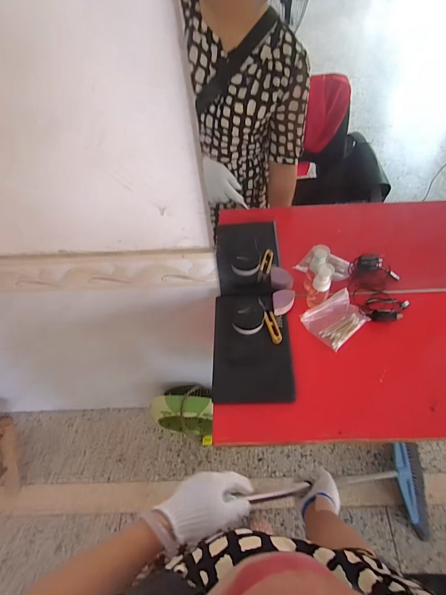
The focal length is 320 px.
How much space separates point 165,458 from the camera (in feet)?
4.20

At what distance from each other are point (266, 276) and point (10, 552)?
1.33 metres

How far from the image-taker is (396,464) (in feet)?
3.73

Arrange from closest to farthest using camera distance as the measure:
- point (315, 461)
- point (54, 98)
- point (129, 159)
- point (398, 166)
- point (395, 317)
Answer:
point (54, 98)
point (129, 159)
point (395, 317)
point (315, 461)
point (398, 166)

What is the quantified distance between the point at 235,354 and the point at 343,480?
93.6 cm

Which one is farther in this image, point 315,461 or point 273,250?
point 315,461

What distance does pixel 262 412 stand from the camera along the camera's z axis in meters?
0.56

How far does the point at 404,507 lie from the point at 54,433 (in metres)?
1.38

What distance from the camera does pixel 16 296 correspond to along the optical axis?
0.76m

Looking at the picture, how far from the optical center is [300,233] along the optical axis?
0.82 meters

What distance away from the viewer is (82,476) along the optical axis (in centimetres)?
127.8

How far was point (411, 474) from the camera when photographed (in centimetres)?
109.8

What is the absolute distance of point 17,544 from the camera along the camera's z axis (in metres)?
1.16

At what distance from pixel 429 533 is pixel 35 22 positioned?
62.07 inches

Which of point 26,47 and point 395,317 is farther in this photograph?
point 395,317

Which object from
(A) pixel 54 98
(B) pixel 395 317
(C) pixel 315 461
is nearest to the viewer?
(A) pixel 54 98

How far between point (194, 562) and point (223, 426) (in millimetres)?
259

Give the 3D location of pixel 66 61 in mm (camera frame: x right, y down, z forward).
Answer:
(-169, -257, 352)

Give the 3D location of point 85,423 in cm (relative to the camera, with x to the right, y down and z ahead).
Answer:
(-58.1, 53.8, 138.7)

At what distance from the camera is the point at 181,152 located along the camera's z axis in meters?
0.44

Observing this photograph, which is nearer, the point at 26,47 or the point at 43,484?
the point at 26,47

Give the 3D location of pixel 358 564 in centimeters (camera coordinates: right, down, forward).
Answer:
(11.3, 22.3, 26.0)

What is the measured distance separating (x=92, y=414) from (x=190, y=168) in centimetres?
127.9
